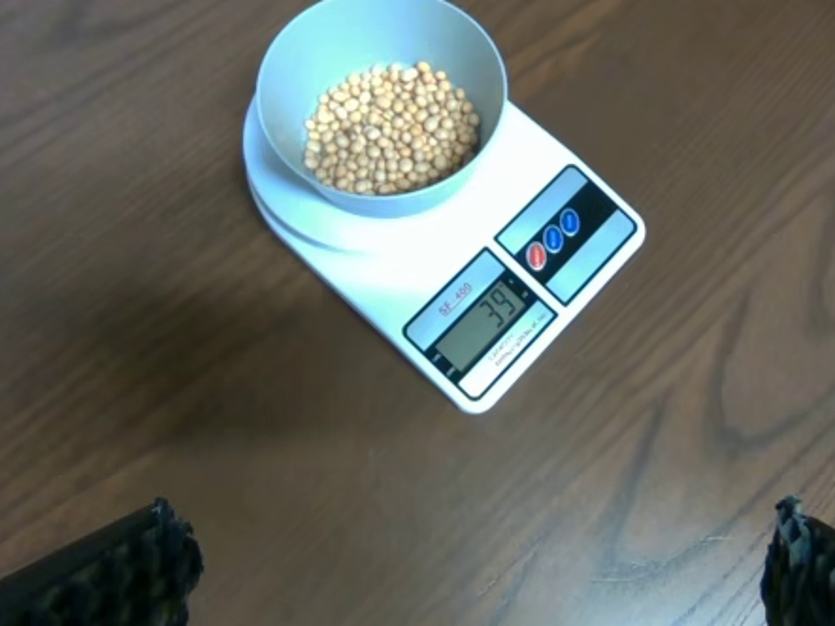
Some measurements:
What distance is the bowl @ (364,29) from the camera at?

~0.32 meters

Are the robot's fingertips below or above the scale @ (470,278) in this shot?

Below

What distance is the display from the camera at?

~0.34 meters

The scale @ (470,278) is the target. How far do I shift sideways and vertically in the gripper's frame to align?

Left by 0.01 meters / down by 0.05 meters

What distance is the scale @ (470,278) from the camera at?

~0.34 meters

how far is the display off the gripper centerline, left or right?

Right by 0.01 meters

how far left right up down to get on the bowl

Left by 0.06 meters / up by 0.07 meters

